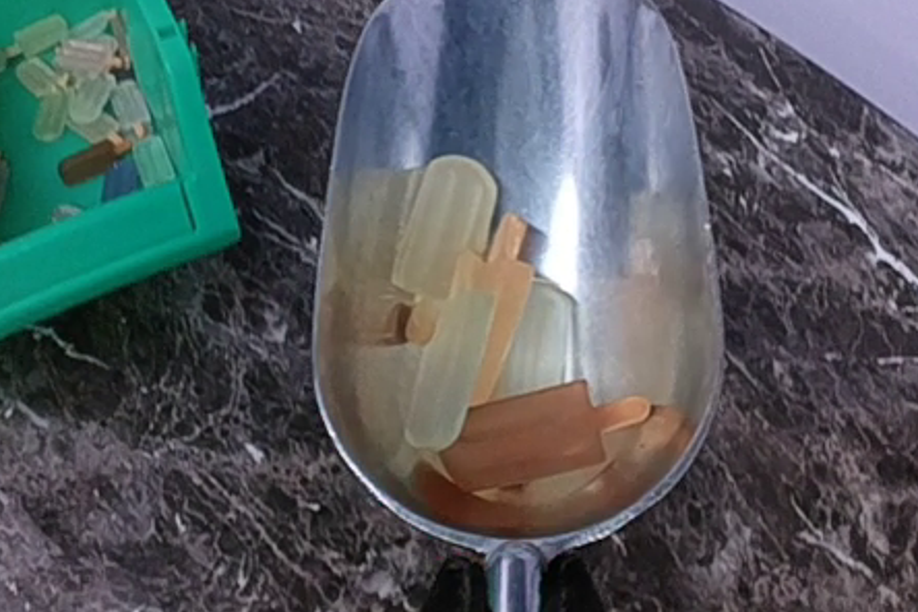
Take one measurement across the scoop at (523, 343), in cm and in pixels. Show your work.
Physical span ≈ 6.3 cm
Opposite edges: (315, 343), (722, 343)
Span in pixels = 722 - 315 = 407 px
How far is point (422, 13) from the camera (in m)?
0.134
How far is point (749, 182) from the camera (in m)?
0.403
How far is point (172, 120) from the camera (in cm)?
23.2
